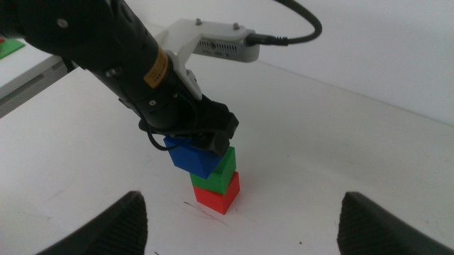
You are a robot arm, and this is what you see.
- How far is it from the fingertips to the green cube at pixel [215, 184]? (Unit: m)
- 0.316 m.
